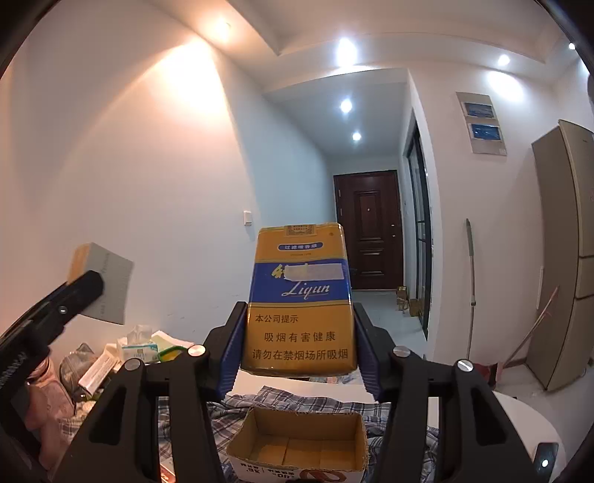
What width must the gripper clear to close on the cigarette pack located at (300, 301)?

approximately 5.0 cm

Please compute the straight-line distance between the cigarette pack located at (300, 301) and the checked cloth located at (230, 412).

approximately 50.0 cm

